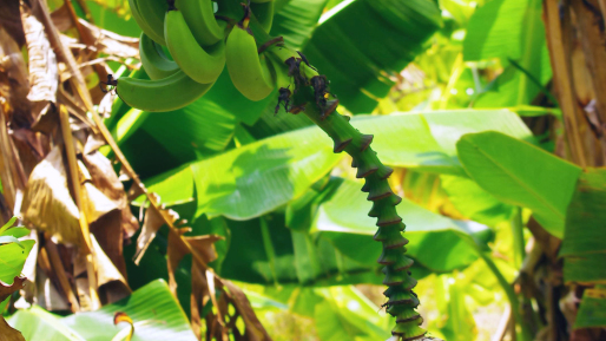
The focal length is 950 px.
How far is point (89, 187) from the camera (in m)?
1.789
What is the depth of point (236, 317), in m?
1.845
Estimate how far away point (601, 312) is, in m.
1.624
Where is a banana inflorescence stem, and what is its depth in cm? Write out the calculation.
Pixel: (374, 188)
Endpoints: (301, 56), (422, 328)
Size in the image = √((422 - 301)² + (328 - 56)²) = 298 px
Actual size ≈ 29.5 cm
Depth = focal length · actual size / size in the image = 950 · 29.5 / 298 = 94.0 cm
